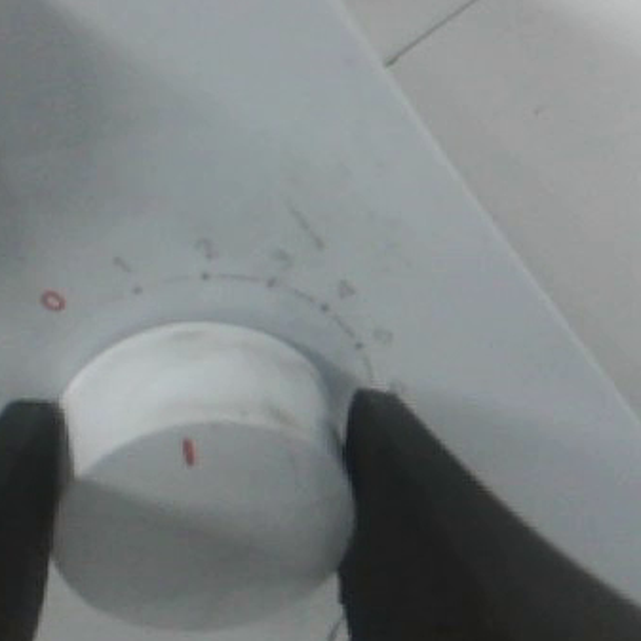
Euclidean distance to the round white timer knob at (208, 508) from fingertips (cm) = 1.3
